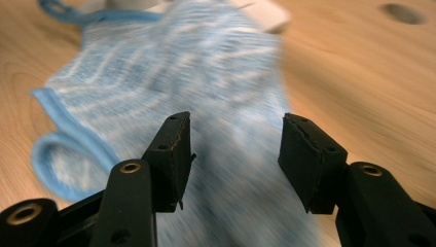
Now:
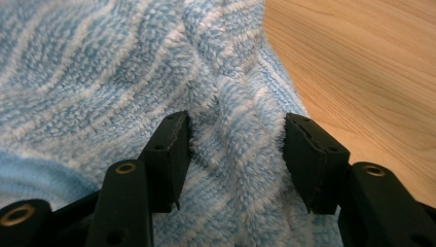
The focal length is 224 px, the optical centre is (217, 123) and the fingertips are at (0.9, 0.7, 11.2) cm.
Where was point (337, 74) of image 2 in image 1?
[340, 104]
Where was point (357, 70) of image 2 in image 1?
[356, 101]
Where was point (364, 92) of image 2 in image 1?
[362, 119]
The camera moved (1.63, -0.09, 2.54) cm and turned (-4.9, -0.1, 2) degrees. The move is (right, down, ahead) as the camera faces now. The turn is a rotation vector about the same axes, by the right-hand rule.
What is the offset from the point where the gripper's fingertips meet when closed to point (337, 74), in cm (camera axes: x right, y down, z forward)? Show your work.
Match in image 1: (340, 104)
Lens distortion: small
Without the rotation = (340, 104) rotated by (4.9, 0.1, -2) degrees = (341, 80)
Shift in y = 80 − 74 = 6 px, too small to triangulate
Depth by eye ≈ 15.1 cm
Right of the camera = (x − centre x) × depth / focal length = (337 − 217) × 15.1 / 224 = 8.1 cm
Down from the camera = (y − centre y) × depth / focal length = (74 − 123) × 15.1 / 224 = -3.3 cm
From the fingertips = (right, down, depth) − fingertips = (8.1, -3.3, 15.1) − (0.9, 0.7, 11.2) = (7.2, -4.0, 3.9) cm
Between the fingers? no
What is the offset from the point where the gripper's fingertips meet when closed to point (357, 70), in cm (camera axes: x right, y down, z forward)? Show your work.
Match in image 1: (356, 101)
Lens distortion: small
Without the rotation = (356, 101) rotated by (4.9, 0.1, -2) degrees = (357, 76)
Shift in y = 76 − 70 = 6 px, too small to triangulate
Depth by eye ≈ 15.5 cm
Right of the camera = (x − centre x) × depth / focal length = (357 − 217) × 15.5 / 224 = 9.7 cm
Down from the camera = (y − centre y) × depth / focal length = (70 − 123) × 15.5 / 224 = -3.7 cm
From the fingertips = (right, down, depth) − fingertips = (9.7, -3.7, 15.5) − (0.9, 0.7, 11.2) = (8.8, -4.4, 4.3) cm
Between the fingers? no
